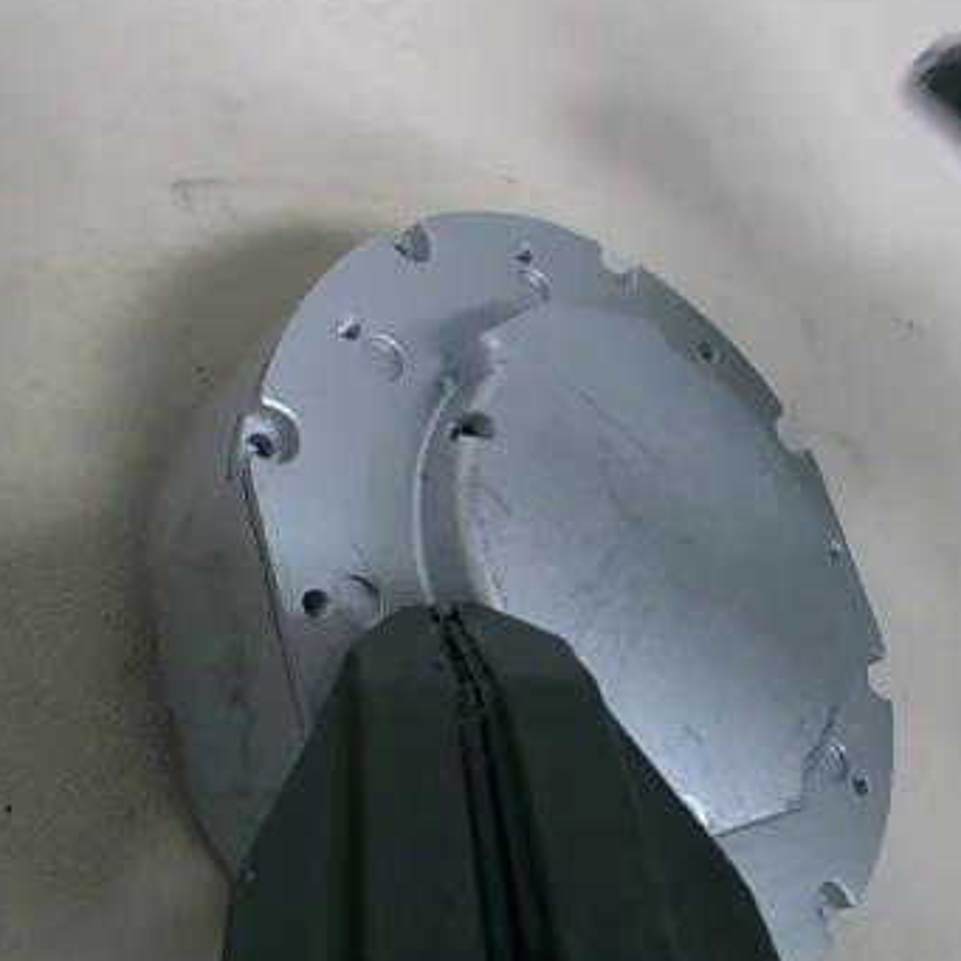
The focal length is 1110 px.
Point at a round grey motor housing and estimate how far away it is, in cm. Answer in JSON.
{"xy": [491, 418], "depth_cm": 11.6}
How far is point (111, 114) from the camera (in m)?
0.148
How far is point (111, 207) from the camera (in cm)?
14.3
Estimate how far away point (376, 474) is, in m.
0.111
